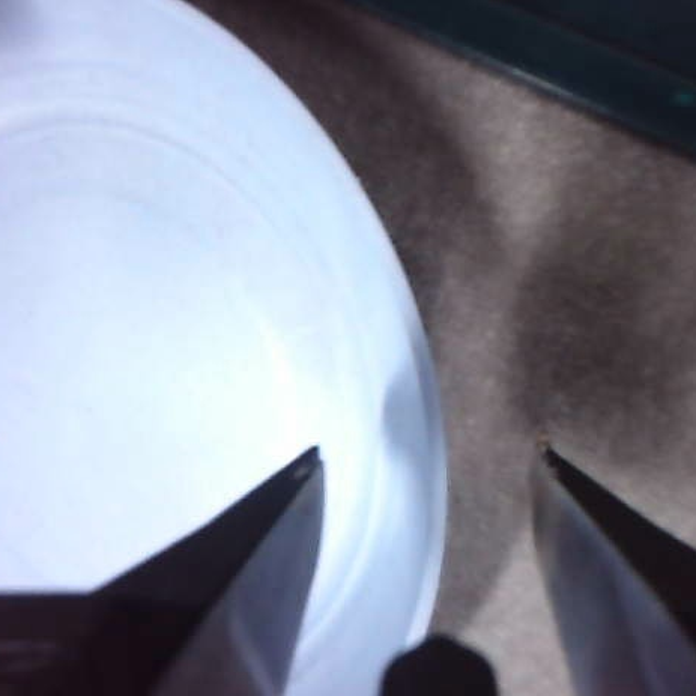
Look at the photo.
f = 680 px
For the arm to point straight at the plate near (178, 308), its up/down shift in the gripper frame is 2.1 cm up.
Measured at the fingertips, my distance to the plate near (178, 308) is 7.6 cm.
